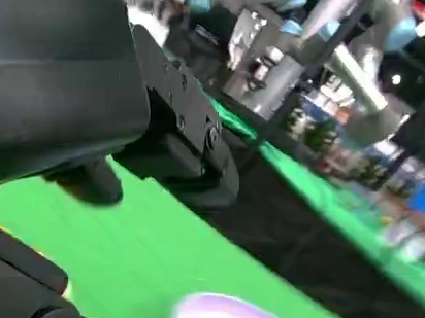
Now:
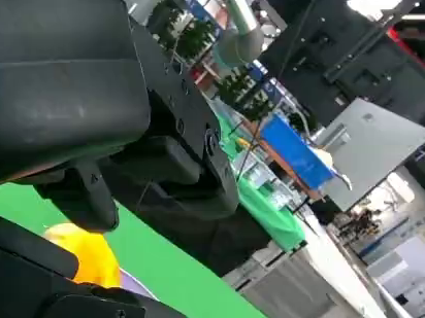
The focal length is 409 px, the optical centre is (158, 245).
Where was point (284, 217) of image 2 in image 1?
out of view
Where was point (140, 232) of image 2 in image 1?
[291, 296]
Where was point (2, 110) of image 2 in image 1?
on the gripper
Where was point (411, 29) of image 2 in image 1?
out of view
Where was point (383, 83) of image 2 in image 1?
out of view
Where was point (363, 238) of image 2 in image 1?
out of view
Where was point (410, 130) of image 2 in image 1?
out of view
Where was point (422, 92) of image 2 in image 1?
out of view
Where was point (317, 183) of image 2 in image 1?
out of view
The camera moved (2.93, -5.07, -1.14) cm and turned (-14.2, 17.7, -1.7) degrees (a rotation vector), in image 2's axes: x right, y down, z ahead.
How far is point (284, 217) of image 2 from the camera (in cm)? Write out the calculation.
Match in image 1: out of view, so can't triangulate
Estimated depth ≈ 118.0 cm
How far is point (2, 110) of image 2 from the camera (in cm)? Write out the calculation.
Match in image 1: it moves with the camera, so can't triangulate
Estimated depth ≈ 6.2 cm
